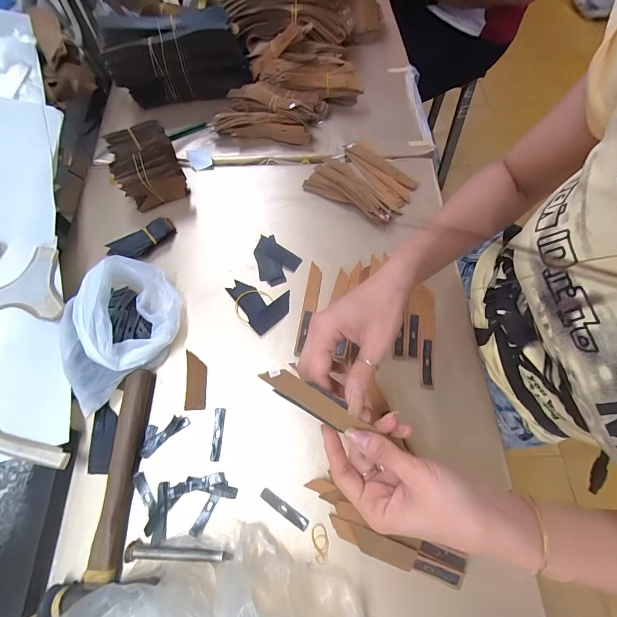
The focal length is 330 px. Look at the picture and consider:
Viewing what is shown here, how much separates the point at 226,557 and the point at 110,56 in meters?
0.639

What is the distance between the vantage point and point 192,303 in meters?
0.406

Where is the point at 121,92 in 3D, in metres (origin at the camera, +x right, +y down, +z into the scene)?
(-0.291, -0.337, 0.506)

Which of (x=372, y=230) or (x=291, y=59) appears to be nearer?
(x=372, y=230)

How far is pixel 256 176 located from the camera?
1.619 feet

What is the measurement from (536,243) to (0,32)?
2.186ft

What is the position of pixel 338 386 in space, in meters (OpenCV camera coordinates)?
(0.027, 0.071, 0.296)

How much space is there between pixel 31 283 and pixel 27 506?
0.228 meters

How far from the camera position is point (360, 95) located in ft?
1.734

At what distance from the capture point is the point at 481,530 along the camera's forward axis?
21.3 centimetres

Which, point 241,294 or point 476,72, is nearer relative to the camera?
point 241,294

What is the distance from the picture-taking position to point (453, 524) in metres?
0.216

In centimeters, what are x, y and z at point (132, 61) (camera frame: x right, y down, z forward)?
(-25.0, -35.2, 46.3)

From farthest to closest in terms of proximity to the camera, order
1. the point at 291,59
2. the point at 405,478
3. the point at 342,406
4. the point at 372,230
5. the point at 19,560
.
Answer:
1. the point at 291,59
2. the point at 372,230
3. the point at 19,560
4. the point at 342,406
5. the point at 405,478

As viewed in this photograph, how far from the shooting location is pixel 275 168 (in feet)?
1.627

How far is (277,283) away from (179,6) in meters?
0.545

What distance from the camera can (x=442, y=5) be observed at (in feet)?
2.436

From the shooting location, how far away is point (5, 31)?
0.418 m

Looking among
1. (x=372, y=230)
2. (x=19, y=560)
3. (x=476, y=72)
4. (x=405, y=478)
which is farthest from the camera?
(x=476, y=72)

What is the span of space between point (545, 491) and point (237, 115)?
1.249 m

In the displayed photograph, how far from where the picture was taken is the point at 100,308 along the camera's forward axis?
0.337 m

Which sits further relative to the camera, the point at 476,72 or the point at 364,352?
the point at 476,72

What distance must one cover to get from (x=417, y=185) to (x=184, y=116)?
40.8cm
